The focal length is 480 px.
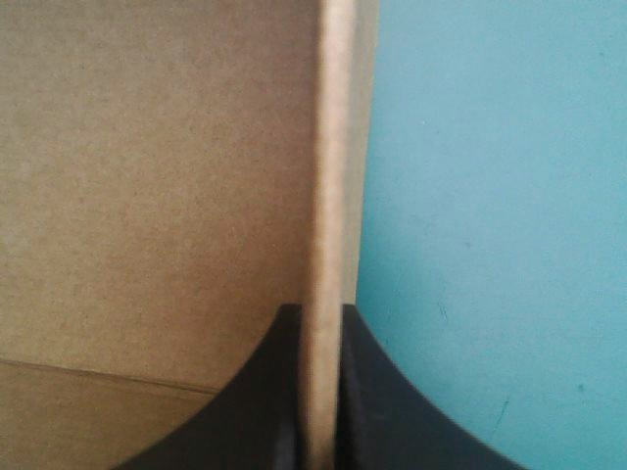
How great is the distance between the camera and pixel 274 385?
0.08 m

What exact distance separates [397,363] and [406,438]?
0.20 meters

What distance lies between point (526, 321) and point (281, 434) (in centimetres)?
21.5

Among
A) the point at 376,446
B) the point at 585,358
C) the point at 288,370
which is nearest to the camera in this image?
the point at 376,446

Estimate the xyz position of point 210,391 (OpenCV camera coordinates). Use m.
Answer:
(-0.038, 0.067, 0.183)

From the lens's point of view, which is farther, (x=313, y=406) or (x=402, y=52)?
(x=402, y=52)

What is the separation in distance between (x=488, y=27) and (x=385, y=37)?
5.4 cm

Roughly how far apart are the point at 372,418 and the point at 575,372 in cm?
21.8

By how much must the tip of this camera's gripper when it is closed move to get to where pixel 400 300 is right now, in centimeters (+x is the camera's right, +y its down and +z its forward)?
(4.5, 1.4, 13.2)

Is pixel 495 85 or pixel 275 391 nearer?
pixel 275 391

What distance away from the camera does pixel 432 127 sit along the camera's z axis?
25.8 centimetres

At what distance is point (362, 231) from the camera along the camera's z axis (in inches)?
10.13

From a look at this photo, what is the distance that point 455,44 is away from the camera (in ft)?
0.85

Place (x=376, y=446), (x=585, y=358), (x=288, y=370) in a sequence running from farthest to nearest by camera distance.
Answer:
1. (x=585, y=358)
2. (x=288, y=370)
3. (x=376, y=446)

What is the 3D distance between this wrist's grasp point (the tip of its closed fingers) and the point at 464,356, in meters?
0.15

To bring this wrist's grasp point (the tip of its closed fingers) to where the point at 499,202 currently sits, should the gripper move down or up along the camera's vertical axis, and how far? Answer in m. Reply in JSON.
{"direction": "up", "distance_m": 0.037}

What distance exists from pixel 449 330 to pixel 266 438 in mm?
203

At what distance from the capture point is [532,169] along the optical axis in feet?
0.83

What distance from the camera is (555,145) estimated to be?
252 mm

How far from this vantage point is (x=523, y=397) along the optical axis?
0.809ft

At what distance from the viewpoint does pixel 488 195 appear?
0.832 feet

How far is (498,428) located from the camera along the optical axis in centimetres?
24.7

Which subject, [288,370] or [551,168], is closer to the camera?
[288,370]

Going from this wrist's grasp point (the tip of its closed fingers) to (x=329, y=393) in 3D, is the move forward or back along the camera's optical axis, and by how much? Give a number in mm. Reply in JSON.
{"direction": "back", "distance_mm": 30}

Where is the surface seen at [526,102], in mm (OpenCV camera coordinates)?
(112, -57, 254)

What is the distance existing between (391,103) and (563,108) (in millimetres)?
88

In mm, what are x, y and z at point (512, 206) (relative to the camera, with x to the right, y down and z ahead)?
(104, -3, 252)
